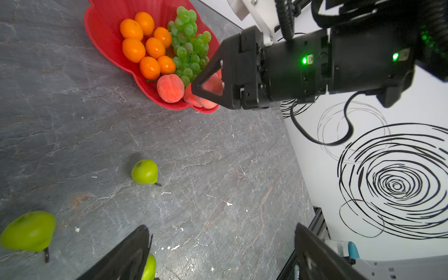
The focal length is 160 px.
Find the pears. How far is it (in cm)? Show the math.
Location: (145, 172)
Opposite edges: (132, 170), (157, 173)
Size in pixels = √((157 - 132)² + (173 - 170)²) = 25 px
Real size ≈ 3.2 cm
Depth = focal length · real size / size in pixels = 160 · 3.2 / 25 = 20.5 cm
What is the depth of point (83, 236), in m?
0.170
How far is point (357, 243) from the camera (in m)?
0.562
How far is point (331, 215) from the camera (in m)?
0.609
